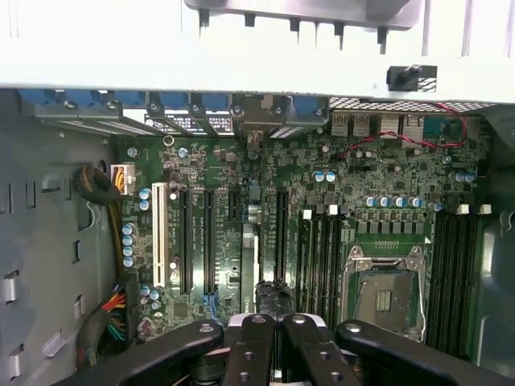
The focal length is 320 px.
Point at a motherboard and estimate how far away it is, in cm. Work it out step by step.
Location: (224, 217)
Edge pixels: (123, 226), (436, 226)
Apparent span = 436 - 123 = 313 px
True span ≈ 27.2 cm
Distance = focal length × true span / apparent span = 320 × 27.2 / 313 = 27.8 cm
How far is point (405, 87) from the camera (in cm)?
12.0
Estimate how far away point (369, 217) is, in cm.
27.7
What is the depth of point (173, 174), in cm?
26.4
